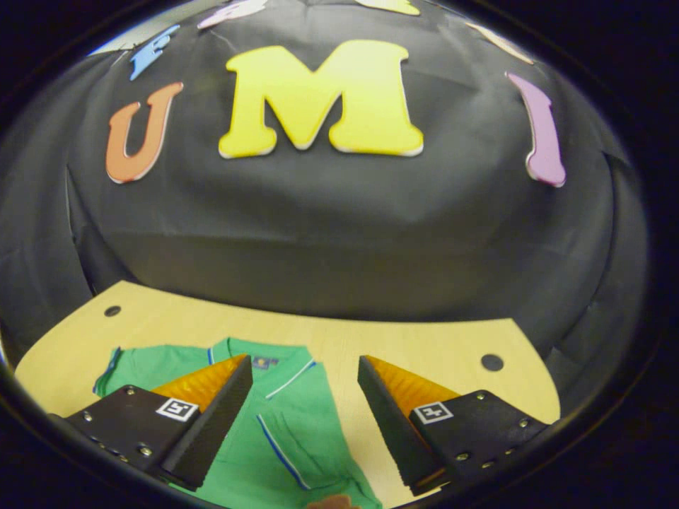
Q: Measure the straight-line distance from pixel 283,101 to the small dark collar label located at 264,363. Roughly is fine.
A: ~0.51 m
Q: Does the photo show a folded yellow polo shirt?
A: no
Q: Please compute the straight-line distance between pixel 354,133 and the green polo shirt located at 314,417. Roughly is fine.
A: ~0.47 m
